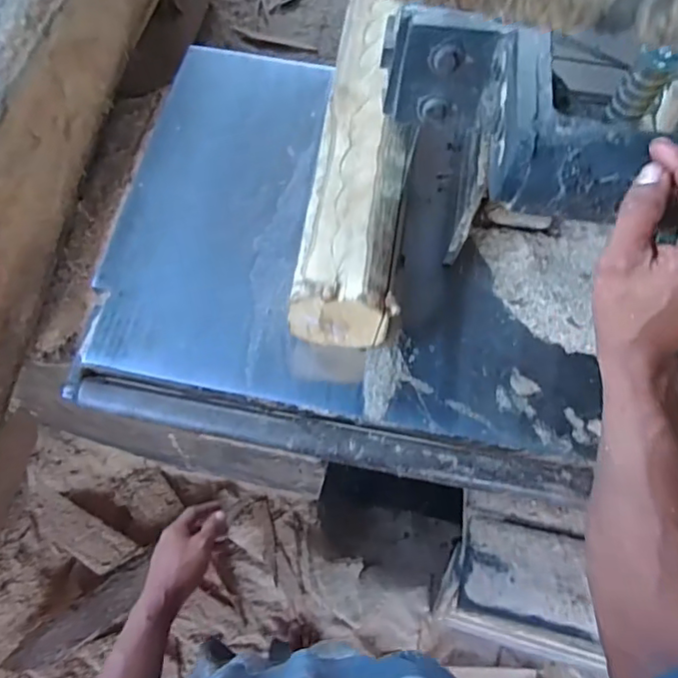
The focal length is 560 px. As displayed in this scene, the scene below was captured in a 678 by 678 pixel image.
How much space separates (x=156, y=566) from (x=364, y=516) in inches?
33.76

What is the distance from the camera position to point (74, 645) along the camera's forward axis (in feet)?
3.936

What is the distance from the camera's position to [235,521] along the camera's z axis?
136.5cm

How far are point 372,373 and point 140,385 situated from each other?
1.064 feet

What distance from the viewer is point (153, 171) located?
35.28 inches

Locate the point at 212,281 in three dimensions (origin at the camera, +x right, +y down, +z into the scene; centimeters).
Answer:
(-19.0, -8.5, 82.1)

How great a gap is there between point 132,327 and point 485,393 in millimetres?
505

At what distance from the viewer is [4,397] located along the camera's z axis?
77.2 cm

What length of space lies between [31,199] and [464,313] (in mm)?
655

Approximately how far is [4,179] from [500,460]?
0.771m

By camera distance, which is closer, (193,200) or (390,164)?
(390,164)

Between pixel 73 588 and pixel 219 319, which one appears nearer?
pixel 219 319

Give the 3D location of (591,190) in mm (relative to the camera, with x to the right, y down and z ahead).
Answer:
(167, -98, 394)

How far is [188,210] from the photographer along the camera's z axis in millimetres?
869

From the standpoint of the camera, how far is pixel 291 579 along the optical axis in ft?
4.362

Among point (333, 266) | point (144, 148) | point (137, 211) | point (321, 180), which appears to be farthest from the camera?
point (144, 148)

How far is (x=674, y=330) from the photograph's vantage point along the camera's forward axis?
367 mm

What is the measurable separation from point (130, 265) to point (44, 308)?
0.177 meters

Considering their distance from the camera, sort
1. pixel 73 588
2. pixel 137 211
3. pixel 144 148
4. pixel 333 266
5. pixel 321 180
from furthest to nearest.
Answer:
pixel 73 588 → pixel 144 148 → pixel 137 211 → pixel 321 180 → pixel 333 266

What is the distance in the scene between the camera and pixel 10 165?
75.8cm

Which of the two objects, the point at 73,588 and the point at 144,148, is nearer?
the point at 144,148

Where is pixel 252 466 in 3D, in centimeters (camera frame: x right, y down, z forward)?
(-19.5, 28.5, 121.3)

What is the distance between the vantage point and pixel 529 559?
0.889 m
